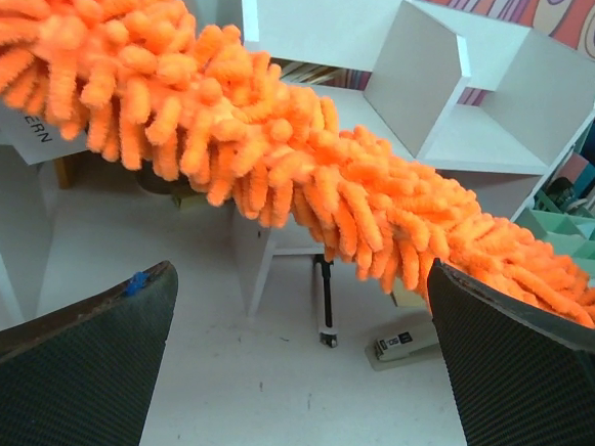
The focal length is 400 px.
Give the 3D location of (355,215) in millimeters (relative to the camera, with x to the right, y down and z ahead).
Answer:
(24, -3, 165)

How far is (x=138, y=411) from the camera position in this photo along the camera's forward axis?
116 millimetres

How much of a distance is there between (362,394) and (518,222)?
0.455 metres

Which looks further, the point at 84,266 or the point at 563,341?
the point at 84,266

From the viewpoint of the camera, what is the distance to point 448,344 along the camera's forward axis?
127mm

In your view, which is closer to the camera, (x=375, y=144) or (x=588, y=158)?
(x=375, y=144)

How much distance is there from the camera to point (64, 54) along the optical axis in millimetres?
136

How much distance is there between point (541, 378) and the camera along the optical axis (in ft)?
0.251

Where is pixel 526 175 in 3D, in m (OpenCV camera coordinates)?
(0.285, -0.059, 0.489)

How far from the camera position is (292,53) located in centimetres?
42.7

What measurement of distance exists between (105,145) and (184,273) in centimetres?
39.7

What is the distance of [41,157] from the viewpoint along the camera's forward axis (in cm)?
25.4

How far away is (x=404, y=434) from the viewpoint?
1.445ft

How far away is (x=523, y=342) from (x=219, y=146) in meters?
0.119

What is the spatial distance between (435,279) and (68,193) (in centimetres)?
60.1

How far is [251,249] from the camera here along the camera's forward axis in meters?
0.486

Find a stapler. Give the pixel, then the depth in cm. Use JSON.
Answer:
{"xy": [404, 344], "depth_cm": 48.2}

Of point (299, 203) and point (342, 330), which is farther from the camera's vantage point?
point (342, 330)
